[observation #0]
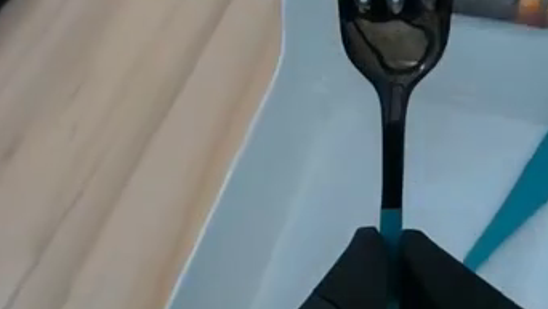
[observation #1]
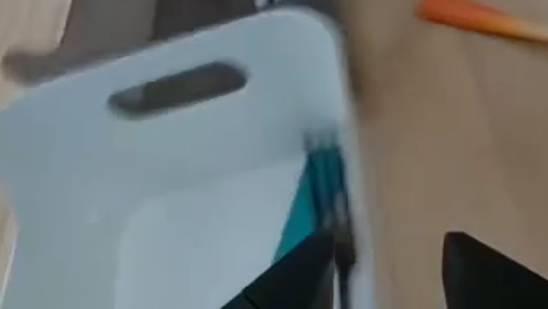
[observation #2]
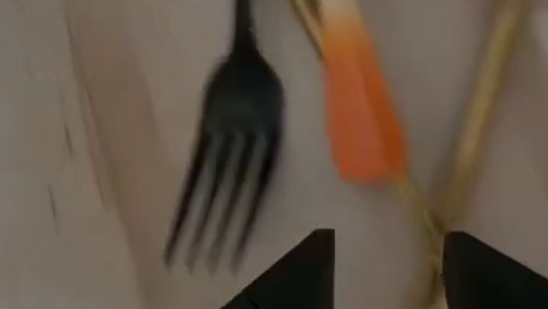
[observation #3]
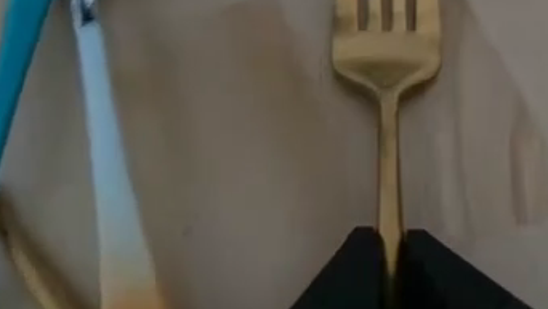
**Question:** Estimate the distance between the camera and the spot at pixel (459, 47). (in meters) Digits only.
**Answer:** 0.121

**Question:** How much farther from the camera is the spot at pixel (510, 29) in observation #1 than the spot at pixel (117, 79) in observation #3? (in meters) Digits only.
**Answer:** 0.100

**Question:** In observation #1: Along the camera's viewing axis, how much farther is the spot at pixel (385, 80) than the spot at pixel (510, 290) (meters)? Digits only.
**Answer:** 0.171

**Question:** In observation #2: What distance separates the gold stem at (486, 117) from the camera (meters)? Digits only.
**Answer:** 0.144

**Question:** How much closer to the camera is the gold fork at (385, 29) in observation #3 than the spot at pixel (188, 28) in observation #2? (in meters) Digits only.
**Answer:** 0.047

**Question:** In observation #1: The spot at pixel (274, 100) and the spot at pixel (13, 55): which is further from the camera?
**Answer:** spot at pixel (13, 55)

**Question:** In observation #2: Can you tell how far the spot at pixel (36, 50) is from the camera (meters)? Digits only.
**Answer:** 0.184

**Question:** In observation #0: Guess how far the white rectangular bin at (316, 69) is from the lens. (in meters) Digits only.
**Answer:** 0.206

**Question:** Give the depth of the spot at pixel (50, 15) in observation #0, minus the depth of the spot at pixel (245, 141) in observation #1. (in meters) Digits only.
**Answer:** 0.080

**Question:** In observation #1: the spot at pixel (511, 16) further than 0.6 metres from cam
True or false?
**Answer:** false

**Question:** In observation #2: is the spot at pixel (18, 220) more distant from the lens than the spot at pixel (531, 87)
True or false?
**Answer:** true

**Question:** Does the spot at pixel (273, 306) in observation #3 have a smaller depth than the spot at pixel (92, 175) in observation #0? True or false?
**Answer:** true

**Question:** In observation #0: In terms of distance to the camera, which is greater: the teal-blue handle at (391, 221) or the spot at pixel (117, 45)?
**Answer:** spot at pixel (117, 45)

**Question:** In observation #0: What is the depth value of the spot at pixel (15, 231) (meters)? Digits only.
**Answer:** 0.237

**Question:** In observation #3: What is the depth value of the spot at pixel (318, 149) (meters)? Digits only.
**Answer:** 0.116

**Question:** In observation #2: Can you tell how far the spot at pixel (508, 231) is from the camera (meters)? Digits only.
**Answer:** 0.139

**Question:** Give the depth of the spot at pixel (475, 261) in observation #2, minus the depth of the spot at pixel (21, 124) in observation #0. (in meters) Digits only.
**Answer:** -0.186

